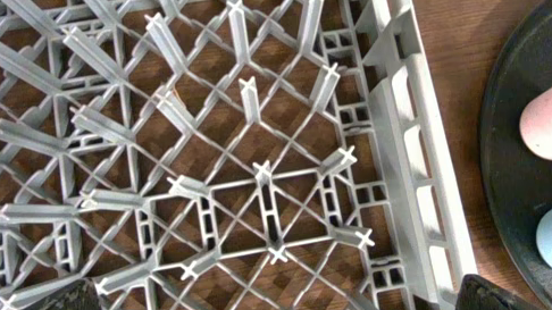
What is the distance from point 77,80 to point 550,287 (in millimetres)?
434

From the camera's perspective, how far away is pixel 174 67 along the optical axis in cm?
30.5

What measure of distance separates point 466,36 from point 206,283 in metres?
0.320

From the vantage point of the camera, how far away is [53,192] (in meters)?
0.304

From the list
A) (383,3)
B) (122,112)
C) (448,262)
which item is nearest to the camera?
(448,262)

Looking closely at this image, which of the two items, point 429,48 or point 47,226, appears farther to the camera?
point 429,48

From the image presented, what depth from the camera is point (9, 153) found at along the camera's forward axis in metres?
0.307

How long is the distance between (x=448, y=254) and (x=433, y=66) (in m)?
0.176

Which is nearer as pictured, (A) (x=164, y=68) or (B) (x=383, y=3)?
(B) (x=383, y=3)

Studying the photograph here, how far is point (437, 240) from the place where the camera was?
0.233m

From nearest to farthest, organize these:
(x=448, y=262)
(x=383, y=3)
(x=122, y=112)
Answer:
1. (x=448, y=262)
2. (x=383, y=3)
3. (x=122, y=112)

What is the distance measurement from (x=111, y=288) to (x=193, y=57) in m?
0.196

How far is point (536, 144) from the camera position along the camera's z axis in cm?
30.3

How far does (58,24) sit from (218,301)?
0.274m

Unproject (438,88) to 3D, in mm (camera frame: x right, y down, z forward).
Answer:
(147, -60, 332)

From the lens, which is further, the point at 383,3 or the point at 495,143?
the point at 495,143

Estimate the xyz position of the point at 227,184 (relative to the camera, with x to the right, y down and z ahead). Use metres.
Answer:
(-0.039, 0.024, 0.299)

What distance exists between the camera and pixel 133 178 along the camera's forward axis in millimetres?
299

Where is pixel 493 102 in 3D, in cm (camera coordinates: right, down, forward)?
(19.4, -4.6, 32.5)

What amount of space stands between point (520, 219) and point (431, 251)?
0.410ft

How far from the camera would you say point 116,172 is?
309 millimetres

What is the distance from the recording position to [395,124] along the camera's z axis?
26.3cm

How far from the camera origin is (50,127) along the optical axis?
0.313 metres
